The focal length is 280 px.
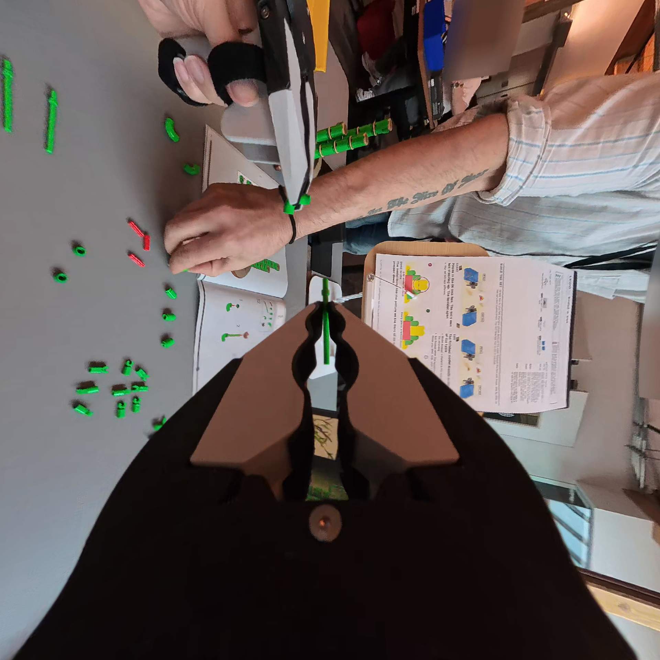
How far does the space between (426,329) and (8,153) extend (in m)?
0.536

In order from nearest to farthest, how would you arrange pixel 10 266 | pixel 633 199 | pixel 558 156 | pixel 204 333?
pixel 10 266 < pixel 204 333 < pixel 558 156 < pixel 633 199

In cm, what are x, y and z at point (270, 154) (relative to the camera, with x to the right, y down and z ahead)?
(-4.8, -14.0, 22.2)

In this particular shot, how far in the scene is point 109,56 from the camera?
0.828 ft

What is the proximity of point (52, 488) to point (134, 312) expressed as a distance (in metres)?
0.161

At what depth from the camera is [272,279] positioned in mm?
462

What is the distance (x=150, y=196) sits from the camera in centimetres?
28.9

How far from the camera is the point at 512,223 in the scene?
0.552 m

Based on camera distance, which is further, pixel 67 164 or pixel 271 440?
pixel 67 164

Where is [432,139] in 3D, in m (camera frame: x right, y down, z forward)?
(0.134, -0.249, 0.362)

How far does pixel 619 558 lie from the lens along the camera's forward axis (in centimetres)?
306.7

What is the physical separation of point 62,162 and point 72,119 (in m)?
0.039

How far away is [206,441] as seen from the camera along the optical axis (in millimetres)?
69

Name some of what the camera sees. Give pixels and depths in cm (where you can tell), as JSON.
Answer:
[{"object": "matt grey worktop", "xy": [53, 500], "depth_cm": 23.0}, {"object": "smooth thin green plastic rod", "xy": [326, 321]}]

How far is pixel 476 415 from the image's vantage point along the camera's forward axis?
7.5 centimetres

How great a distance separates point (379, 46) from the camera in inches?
101.70

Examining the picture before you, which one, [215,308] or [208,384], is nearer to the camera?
[208,384]

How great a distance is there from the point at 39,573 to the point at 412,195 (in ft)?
1.752
